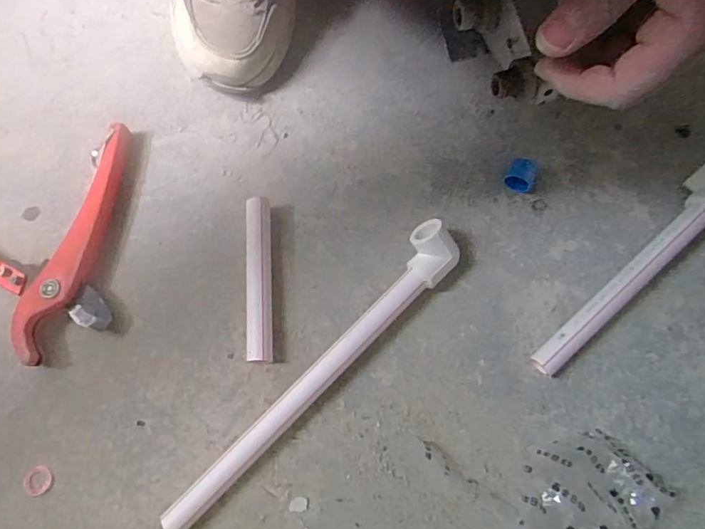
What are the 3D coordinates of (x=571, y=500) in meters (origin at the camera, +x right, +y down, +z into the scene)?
(0.154, 0.167, 0.353)

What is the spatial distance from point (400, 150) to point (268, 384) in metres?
0.237

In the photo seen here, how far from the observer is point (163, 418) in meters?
0.390

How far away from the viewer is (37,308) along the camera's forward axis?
397 millimetres

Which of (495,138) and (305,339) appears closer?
(305,339)

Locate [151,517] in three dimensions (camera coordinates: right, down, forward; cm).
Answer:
(-15.1, 18.9, 36.9)

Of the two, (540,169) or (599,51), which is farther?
(540,169)

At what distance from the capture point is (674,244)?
0.421 meters

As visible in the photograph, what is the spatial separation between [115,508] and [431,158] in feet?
1.264

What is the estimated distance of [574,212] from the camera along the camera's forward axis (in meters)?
0.449

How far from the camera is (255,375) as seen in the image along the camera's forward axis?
0.401 metres

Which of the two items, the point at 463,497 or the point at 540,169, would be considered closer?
the point at 463,497

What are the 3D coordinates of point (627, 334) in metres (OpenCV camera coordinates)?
(0.237, 0.061, 0.435)

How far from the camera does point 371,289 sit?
1.387 feet

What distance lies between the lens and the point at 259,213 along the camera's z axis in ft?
1.385

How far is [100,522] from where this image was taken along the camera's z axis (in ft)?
1.204

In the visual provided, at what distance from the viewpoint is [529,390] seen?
16.04 inches

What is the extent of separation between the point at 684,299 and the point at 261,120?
1.326 ft

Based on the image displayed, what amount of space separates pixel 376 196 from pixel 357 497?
24.8cm

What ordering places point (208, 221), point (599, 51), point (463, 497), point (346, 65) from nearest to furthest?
point (599, 51)
point (463, 497)
point (208, 221)
point (346, 65)

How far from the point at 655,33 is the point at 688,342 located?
0.958 ft

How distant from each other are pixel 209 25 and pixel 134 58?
3.81 inches

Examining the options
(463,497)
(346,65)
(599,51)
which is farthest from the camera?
(346,65)
